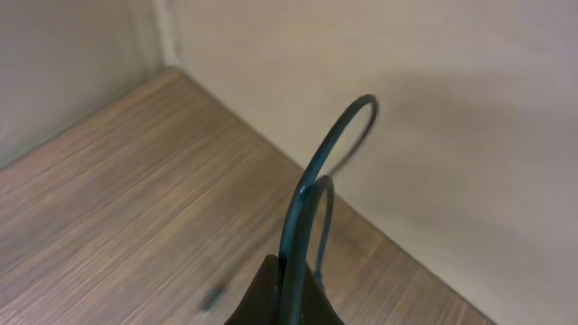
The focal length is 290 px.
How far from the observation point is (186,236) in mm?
329

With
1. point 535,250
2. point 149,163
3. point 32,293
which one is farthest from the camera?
point 149,163

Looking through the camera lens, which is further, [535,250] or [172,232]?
[172,232]

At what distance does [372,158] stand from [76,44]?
0.34 meters

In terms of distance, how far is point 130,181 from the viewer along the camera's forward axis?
346 mm

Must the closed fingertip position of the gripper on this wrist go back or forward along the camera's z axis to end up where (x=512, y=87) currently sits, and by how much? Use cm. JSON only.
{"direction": "forward", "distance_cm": 7.2}

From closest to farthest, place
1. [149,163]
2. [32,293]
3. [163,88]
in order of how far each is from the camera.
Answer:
[32,293] < [149,163] < [163,88]

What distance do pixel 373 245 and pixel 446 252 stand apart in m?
0.08

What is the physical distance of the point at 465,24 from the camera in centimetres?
16.2

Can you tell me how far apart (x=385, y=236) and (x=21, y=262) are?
1.304ft

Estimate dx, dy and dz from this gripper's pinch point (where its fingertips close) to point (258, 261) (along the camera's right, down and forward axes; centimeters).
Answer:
(-3.1, 7.7, 23.5)

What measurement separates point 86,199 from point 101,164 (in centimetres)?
4.4

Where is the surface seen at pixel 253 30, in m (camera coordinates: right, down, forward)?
(-0.031, -0.124, 0.274)

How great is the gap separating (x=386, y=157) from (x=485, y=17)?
13.9cm

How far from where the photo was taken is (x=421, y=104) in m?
0.21

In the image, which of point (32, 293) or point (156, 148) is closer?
point (32, 293)

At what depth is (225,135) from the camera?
397mm

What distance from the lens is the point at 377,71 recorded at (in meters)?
0.22

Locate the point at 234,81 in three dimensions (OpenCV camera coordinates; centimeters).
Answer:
(-6.3, -9.8, 35.8)

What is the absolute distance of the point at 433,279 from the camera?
0.35 m

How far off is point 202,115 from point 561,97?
36.4 cm

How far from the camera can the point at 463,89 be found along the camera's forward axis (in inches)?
7.31

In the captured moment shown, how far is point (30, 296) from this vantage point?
0.28 metres

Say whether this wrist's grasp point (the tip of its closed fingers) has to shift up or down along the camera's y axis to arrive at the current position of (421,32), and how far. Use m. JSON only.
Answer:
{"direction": "up", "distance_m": 0.115}

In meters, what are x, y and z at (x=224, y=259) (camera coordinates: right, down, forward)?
(-0.068, 0.108, 0.324)

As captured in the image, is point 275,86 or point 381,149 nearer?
point 381,149

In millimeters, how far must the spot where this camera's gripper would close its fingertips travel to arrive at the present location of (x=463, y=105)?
169
